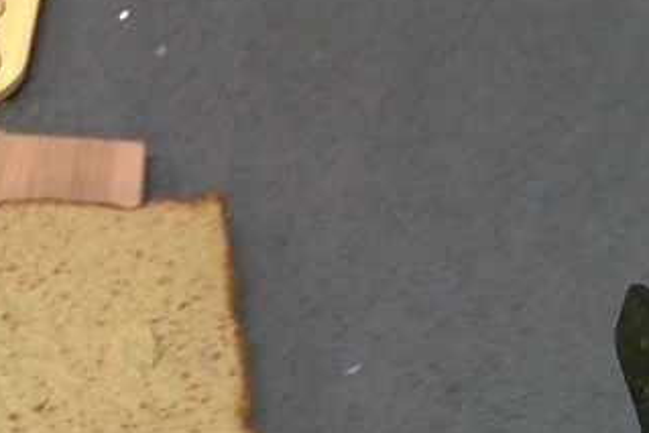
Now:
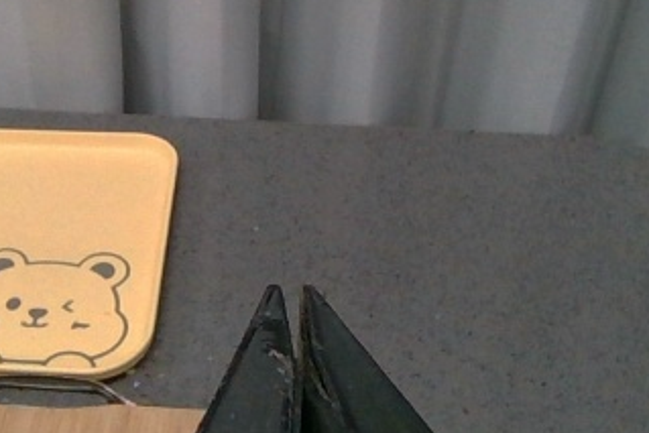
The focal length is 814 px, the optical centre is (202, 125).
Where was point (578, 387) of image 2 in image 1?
[443, 121]
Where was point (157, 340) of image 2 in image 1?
[31, 75]
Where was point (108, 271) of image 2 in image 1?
out of view
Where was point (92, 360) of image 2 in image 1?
out of view
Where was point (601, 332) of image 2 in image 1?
[471, 72]
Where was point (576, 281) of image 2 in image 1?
[455, 26]
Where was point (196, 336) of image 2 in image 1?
[71, 71]
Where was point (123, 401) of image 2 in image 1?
out of view
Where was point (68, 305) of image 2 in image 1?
out of view
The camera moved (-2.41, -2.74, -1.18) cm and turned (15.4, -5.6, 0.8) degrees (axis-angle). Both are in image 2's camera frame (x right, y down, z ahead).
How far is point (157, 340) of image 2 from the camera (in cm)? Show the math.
Match in image 1: (31, 75)
Lens distortion: small
With the camera's turn undone = (31, 75) rotated by (-15.4, 5.6, -0.8) degrees = (111, 297)
Parallax in x = 111 - 157 = -46 px
Pixels from centre = 111 - 202 = -91 px
Depth = (focal length × move right - pixels from centre × move ahead) / parallax = (814 × (-2.41) - (-91) × (-1.18)) / (-46) = (-1961.74 - 107.38) / (-46) = -2069.12 / (-46) = 45.0 cm
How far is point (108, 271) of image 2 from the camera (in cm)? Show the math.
Match in image 1: out of view, so can't triangulate
Estimated depth ≈ 49.9 cm
